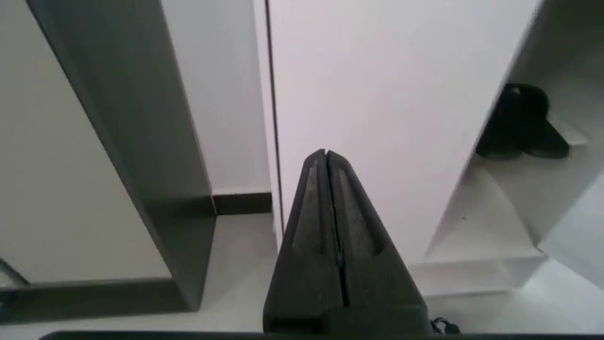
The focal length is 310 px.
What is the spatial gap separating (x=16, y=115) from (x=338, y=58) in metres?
0.377

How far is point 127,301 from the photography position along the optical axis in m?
0.639

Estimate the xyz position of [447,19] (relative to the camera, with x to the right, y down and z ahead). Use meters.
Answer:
(0.155, -0.163, 0.319)

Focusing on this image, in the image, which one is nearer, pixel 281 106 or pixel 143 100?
pixel 281 106

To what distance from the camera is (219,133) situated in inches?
28.43

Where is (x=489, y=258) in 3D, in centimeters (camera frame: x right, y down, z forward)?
(38.1, 17.0, 61.2)

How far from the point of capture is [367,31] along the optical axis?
1.054 ft

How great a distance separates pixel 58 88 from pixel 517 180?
0.843 metres

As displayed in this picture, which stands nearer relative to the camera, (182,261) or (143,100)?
(143,100)

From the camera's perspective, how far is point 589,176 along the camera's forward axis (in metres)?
0.517

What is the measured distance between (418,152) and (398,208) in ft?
0.371

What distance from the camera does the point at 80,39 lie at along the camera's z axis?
13.21 inches

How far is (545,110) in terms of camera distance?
53.7 centimetres

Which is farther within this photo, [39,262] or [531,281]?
[531,281]

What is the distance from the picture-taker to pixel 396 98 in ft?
1.230

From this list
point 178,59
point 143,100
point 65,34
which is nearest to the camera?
point 65,34

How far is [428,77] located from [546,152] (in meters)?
0.278

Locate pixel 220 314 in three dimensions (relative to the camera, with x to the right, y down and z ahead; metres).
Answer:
(-0.180, 0.315, 0.680)

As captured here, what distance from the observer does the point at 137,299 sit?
631 mm

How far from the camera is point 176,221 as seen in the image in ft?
1.925

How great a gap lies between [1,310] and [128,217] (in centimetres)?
46.9

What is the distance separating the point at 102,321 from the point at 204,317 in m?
0.220

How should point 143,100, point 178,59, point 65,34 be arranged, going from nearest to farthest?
point 65,34 < point 143,100 < point 178,59
